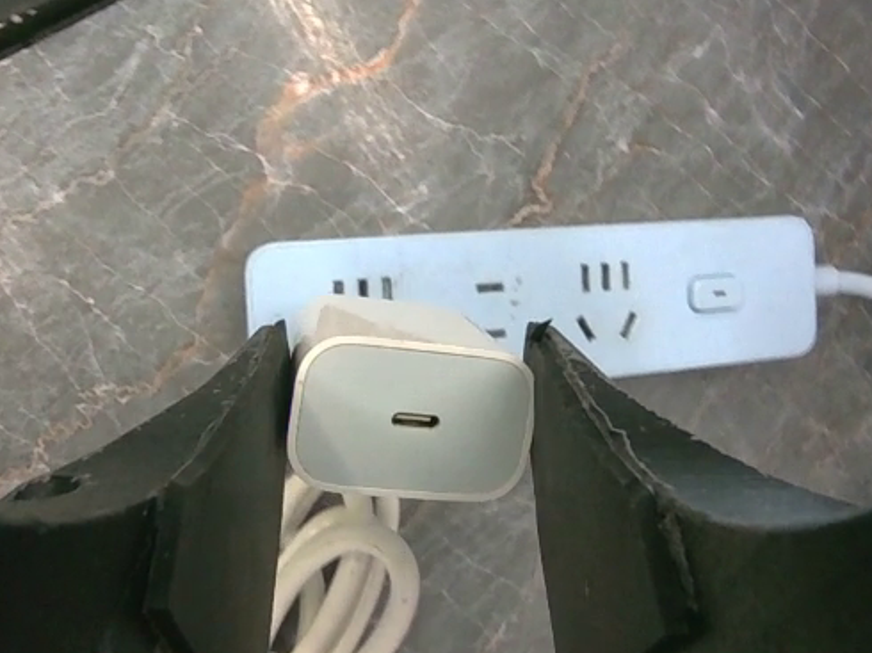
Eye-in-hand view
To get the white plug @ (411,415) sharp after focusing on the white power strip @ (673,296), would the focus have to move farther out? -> no
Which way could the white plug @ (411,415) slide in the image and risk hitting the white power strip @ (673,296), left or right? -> right
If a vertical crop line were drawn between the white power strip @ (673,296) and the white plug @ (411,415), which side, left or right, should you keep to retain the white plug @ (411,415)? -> left
